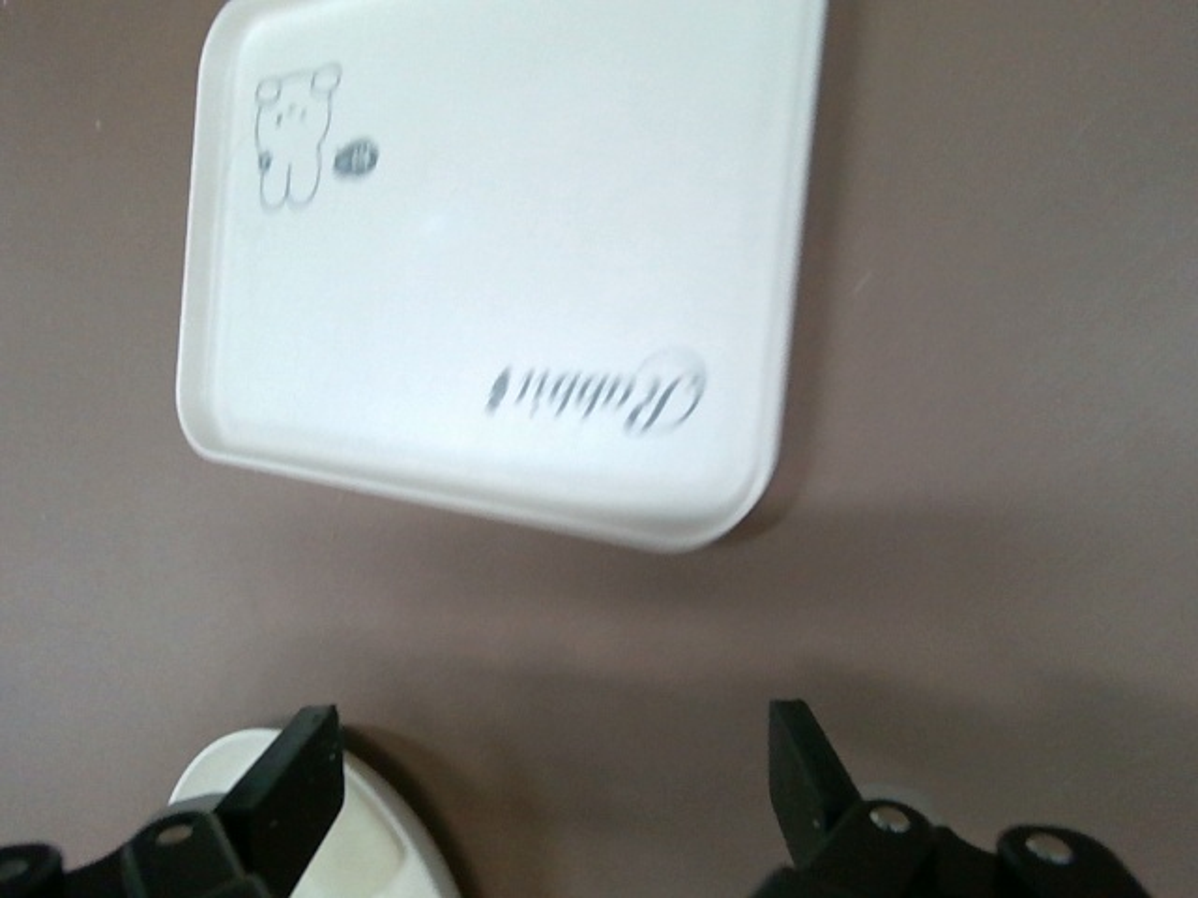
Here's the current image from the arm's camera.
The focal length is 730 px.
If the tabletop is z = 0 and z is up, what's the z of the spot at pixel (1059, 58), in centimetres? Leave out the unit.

0.0

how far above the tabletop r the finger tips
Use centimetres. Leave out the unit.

8.8

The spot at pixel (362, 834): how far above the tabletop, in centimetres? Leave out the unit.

2.1

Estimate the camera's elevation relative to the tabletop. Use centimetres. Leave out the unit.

22.7

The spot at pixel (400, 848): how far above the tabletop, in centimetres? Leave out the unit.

1.9

